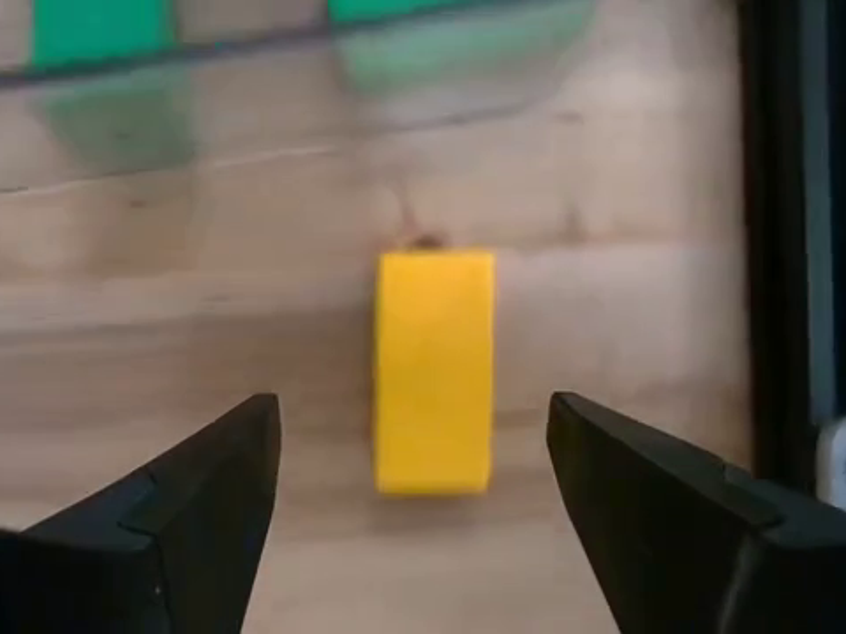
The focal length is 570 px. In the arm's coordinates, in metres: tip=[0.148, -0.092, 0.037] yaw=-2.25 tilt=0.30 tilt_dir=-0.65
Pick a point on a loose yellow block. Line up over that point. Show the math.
Loose yellow block: at (436, 368)
Going straight down, the gripper lands at: (411, 385)
Error right in the picture: about 0.006 m
Error up in the picture: about 0.004 m
Picture right, in the arm's axes = (cos(yaw), sin(yaw)) = (cos(-2.25), sin(-2.25)) = (-0.628, -0.778)
Picture up, in the arm's axes = (-sin(yaw), cos(yaw)) = (0.778, -0.628)
Move = error right * picture right + error up * picture up = 0.006 * (-0.628, -0.778) + 0.004 * (0.778, -0.628) = (-0.001, -0.007) m
Target = tip + move = (0.148, -0.092) + (-0.001, -0.007) = (0.147, -0.099) m
Length of the move = sqrt((-0.001)^2 + (-0.007)^2) = 0.007 m
Lined up to begin with (within 0.02 m)? 0.007 < 0.02, so yes
